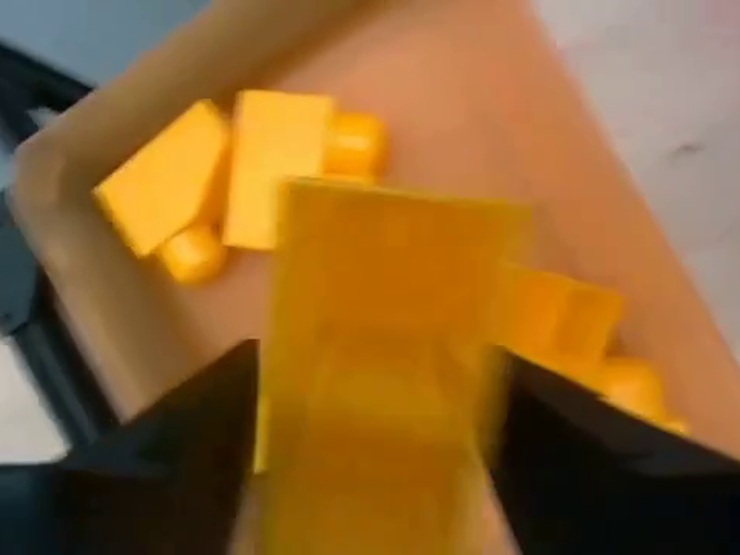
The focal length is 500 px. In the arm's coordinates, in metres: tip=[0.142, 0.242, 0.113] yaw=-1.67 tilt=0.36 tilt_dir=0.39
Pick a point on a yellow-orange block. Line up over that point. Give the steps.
Yellow-orange block: at (386, 293)
Spot straight below the gripper: (359, 369)
Offset right in the image ≈ 0.006 m
Offset up in the image ≈ 0.018 m
Image right, in the arm's axes = (cos(yaw), sin(yaw)) = (cos(-1.67), sin(-1.67)) = (-0.099, -0.995)
Image up, in the arm's axes = (-sin(yaw), cos(yaw)) = (0.995, -0.099)
Move = offset right · image right + offset up · image up = 0.006 · (-0.099, -0.995) + 0.018 · (0.995, -0.099) = (0.017, -0.008) m
Target = tip + move = (0.142, 0.242) + (0.017, -0.008) = (0.159, 0.234) m
Distance to move = √(0.017² + (-0.008)²) = 0.019 m
Already lined up (within 0.02 m)? 0.019 < 0.02, so yes
